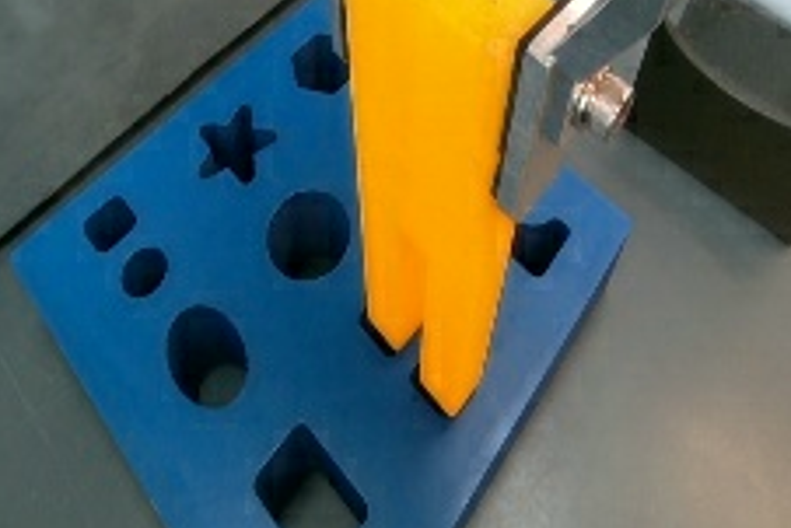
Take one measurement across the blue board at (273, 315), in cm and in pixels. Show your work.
Actual size: about 22.9 cm
Edges: (92, 187), (492, 470)
Size in pixels = sqrt((492 - 92)^2 + (470 - 187)^2) = 490 px
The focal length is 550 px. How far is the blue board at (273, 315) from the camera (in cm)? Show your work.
Depth = focal length * actual size / size in pixels = 550 * 22.9 / 490 = 25.7 cm
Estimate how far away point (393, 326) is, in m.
0.232
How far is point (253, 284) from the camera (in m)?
0.263
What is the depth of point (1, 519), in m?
0.261
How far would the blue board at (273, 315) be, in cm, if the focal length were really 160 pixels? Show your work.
Depth = focal length * actual size / size in pixels = 160 * 22.9 / 490 = 7.5 cm
